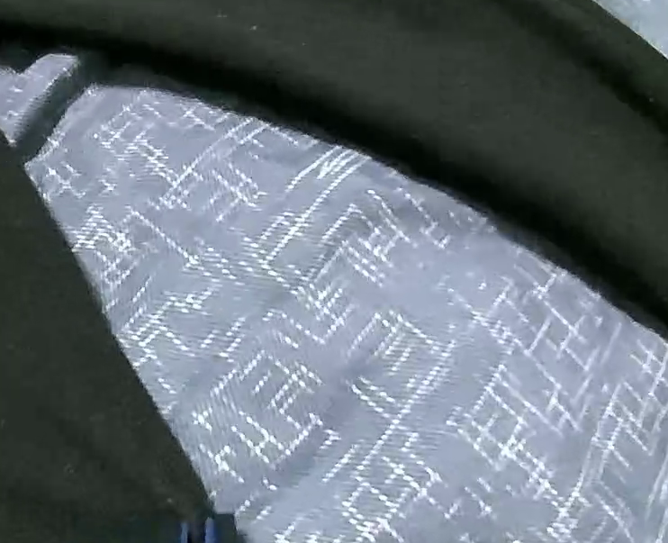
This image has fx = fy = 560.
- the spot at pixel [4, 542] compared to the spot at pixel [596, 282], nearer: the spot at pixel [4, 542]
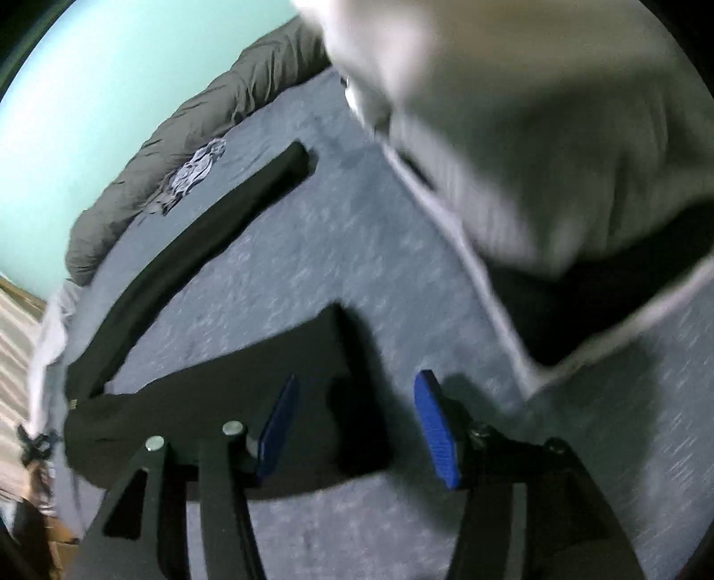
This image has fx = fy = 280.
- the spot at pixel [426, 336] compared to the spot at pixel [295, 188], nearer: the spot at pixel [426, 336]
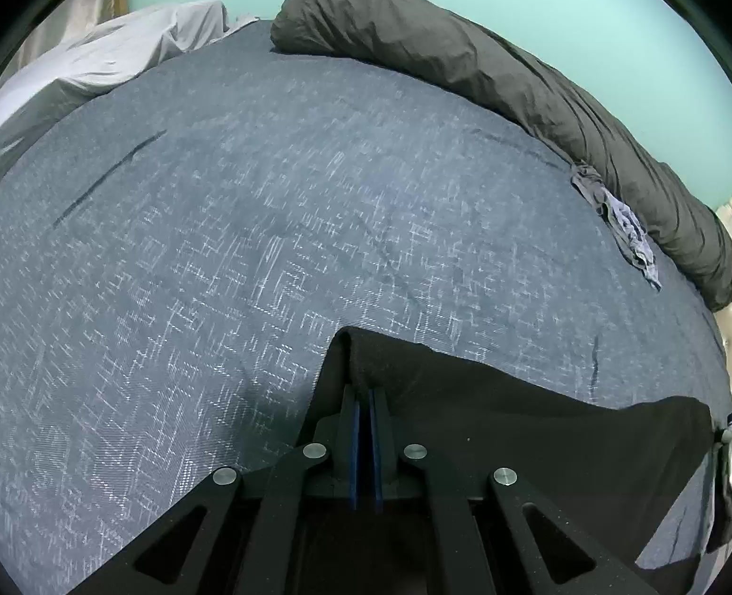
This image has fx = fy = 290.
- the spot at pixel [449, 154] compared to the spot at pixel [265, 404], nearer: the spot at pixel [265, 404]
